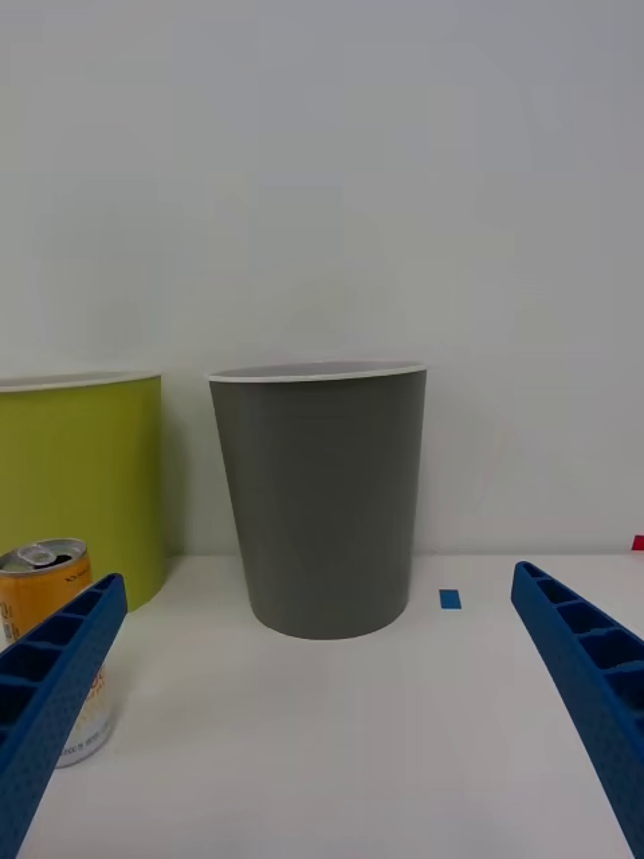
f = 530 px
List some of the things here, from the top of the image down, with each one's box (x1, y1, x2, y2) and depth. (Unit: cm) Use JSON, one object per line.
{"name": "dark gray bin", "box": [209, 362, 427, 639], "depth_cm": 40.9}
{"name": "yellow-green bin", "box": [0, 372, 165, 609], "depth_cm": 45.3}
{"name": "orange beverage can", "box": [0, 540, 111, 766], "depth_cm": 30.4}
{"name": "blue square sticker", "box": [440, 589, 462, 609], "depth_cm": 51.4}

